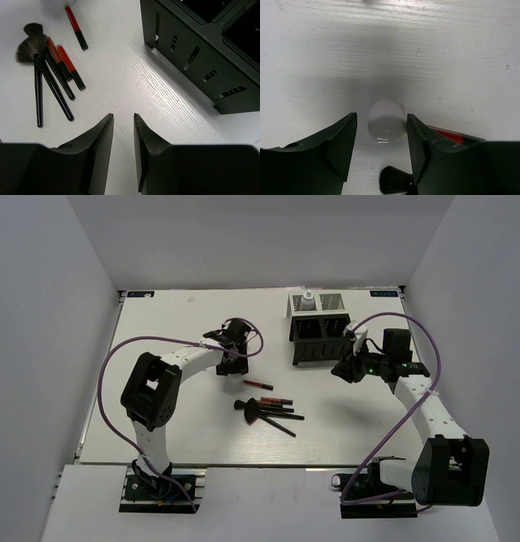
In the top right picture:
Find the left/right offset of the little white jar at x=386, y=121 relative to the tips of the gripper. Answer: right 0.2 inches
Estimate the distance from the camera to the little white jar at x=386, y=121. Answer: ~5.7 inches
